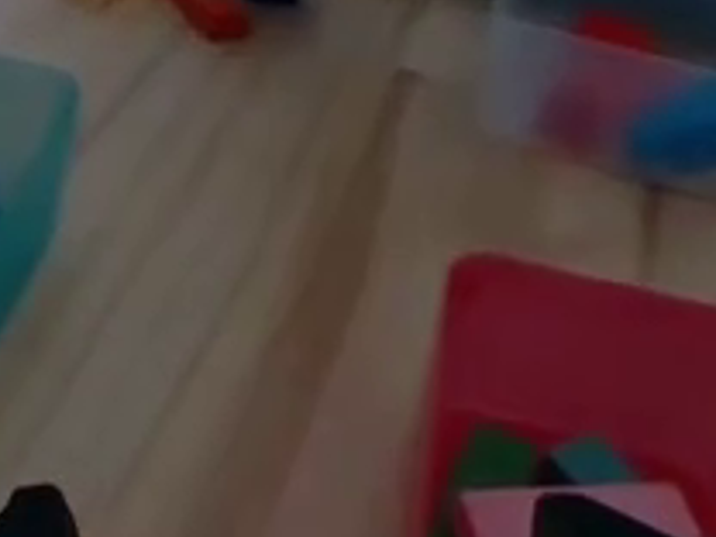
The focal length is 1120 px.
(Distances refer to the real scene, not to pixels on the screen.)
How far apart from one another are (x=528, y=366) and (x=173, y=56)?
10.98 inches

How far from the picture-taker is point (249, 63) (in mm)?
596

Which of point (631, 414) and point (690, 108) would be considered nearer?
point (631, 414)

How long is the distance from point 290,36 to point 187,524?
34.2 cm

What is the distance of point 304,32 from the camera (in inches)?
24.93

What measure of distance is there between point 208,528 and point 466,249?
0.199m

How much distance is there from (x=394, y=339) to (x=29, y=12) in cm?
29.1

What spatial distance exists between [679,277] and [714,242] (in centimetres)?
3.7

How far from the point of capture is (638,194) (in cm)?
56.8

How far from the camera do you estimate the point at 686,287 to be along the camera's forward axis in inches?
20.33

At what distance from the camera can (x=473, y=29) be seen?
674 millimetres

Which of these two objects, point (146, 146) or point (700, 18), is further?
point (700, 18)

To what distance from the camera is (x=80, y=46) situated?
0.577 m

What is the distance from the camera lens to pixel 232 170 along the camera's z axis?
51.8cm

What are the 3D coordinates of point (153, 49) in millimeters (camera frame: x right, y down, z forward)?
(-109, -115, 590)

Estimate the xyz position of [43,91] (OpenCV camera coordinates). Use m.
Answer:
(-0.124, -0.069, 0.431)

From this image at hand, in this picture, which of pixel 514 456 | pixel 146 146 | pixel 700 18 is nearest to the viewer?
pixel 514 456

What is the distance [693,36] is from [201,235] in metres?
0.340

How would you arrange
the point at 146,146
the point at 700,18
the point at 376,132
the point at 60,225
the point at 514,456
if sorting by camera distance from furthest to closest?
the point at 700,18, the point at 376,132, the point at 146,146, the point at 60,225, the point at 514,456

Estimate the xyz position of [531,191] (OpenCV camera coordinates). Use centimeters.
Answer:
(8.1, -3.6, 55.3)

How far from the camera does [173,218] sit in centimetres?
48.3

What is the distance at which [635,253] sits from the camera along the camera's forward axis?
530 millimetres
